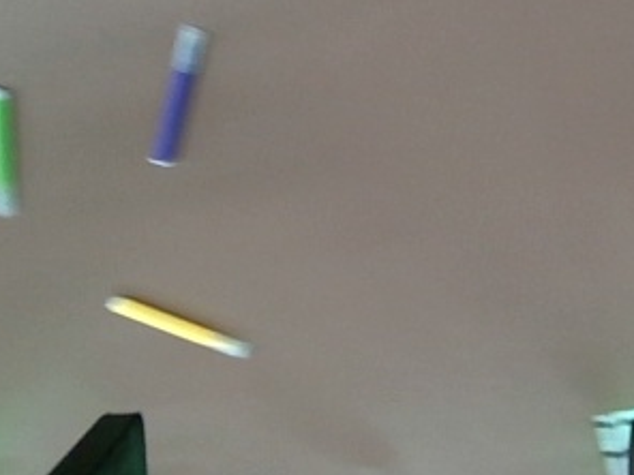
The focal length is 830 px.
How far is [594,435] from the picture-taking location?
2.564 ft

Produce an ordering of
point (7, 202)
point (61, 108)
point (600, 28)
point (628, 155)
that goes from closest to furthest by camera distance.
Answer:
point (600, 28) < point (628, 155) < point (61, 108) < point (7, 202)

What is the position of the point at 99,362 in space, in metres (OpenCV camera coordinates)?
(-0.219, 0.126, 0.923)

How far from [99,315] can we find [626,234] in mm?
523

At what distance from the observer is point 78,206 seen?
806mm

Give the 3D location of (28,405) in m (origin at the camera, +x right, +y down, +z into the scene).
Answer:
(-0.311, 0.181, 1.000)

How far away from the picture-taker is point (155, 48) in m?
0.682

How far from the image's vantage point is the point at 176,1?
65.1 centimetres

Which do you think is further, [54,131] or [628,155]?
[54,131]

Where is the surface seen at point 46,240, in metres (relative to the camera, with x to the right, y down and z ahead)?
(-0.254, 0.000, 0.844)

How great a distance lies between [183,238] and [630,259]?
0.399 meters

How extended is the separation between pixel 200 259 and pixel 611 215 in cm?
37.6

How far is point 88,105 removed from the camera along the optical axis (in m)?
0.735

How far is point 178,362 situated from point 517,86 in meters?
0.468

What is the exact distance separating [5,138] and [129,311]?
201 mm

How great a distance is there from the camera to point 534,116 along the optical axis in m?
0.612

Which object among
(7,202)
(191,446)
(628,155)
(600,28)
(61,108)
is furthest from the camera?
(191,446)

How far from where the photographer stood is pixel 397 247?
723mm

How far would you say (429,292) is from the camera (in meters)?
0.741

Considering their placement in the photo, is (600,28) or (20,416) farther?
(20,416)

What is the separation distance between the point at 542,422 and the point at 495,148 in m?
0.299

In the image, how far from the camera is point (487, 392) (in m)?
0.790

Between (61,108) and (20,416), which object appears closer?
(61,108)
